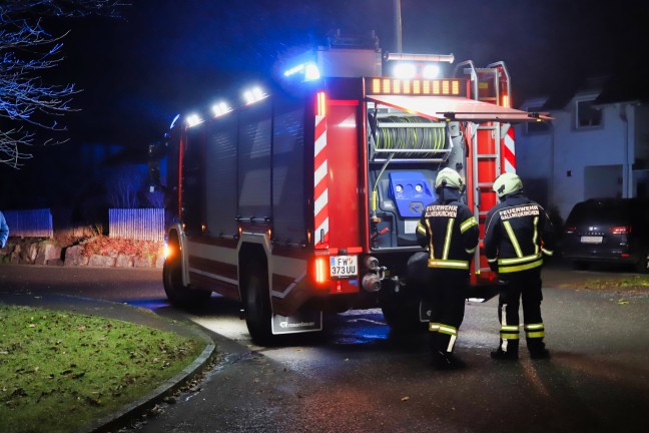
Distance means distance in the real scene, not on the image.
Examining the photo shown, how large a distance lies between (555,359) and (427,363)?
48.7 inches

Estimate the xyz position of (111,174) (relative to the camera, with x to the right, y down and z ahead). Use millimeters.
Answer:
(-8586, -1677, 31484)

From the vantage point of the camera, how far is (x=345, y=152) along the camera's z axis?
8.01m

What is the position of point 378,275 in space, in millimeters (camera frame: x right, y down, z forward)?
(548, 599, 7977)

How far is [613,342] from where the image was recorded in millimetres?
8414

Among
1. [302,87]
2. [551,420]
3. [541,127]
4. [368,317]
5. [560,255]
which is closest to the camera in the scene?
[551,420]

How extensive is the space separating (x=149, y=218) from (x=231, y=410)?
16.6m

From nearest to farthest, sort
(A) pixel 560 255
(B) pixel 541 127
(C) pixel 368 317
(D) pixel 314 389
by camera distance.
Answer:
(D) pixel 314 389 → (C) pixel 368 317 → (A) pixel 560 255 → (B) pixel 541 127

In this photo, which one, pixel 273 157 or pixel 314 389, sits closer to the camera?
pixel 314 389

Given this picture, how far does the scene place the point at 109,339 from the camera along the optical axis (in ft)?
29.1

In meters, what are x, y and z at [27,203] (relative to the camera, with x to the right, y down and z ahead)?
(-13.25, -0.56, 34.81)

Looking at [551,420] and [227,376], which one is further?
[227,376]

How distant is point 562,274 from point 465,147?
9436 mm

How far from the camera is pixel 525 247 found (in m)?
7.46

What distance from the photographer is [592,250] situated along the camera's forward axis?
55.8 feet

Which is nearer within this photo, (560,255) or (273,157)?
(273,157)

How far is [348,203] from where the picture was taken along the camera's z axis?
7996 millimetres

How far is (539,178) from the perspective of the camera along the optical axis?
1235 inches

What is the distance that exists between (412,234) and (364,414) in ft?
9.57

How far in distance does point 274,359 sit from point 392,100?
296 cm

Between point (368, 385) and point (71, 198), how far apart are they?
28298 mm

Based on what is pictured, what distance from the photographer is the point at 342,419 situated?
580 centimetres

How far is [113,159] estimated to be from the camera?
37844 mm
